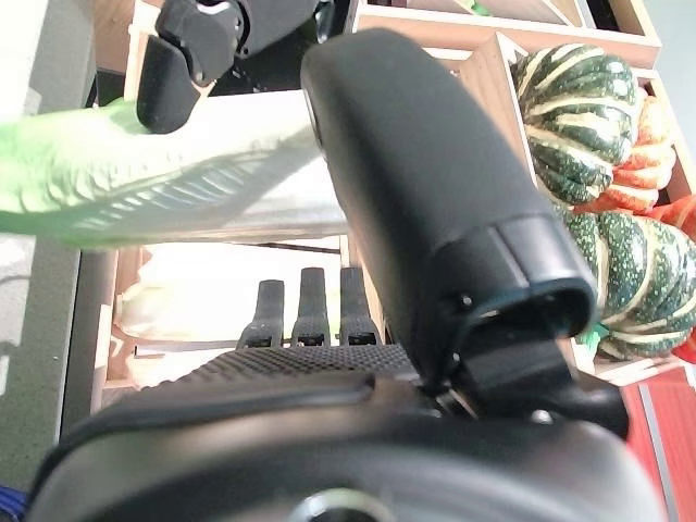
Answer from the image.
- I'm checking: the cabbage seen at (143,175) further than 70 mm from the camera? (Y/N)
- Y
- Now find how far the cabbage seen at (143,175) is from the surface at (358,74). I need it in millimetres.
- 125 mm
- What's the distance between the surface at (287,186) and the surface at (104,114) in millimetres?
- 103 mm
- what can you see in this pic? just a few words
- black robot hand, pale green leafy vegetable, striped green squashes, orange squashes, wooden crates
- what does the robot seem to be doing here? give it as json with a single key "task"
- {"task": "handling a long pale green vegetable over a wooden crate"}
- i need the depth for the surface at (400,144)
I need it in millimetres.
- 63 mm
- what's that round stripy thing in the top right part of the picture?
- it's a dark green squash with pale cream stripes.
